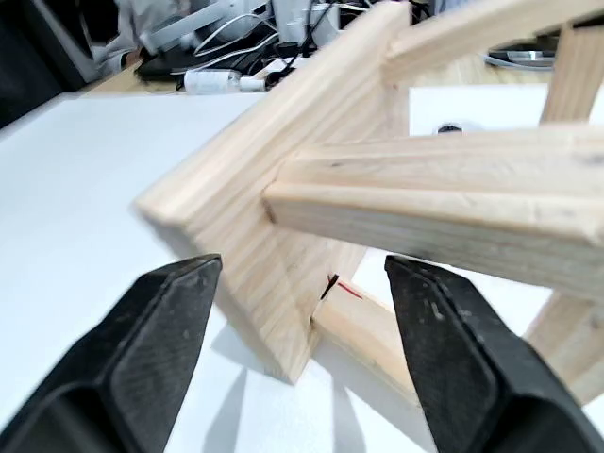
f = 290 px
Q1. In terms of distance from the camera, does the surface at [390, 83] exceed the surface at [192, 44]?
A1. No

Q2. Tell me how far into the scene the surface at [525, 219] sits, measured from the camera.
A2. It's roughly 0.060 m from the lens.

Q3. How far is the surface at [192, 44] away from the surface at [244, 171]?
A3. The distance is about 0.700 m.

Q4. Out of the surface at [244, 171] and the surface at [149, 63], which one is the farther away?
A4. That's the surface at [149, 63].

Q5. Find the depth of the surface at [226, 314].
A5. Somewhere near 0.139 m.

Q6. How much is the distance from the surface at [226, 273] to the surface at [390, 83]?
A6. About 0.165 m apart.

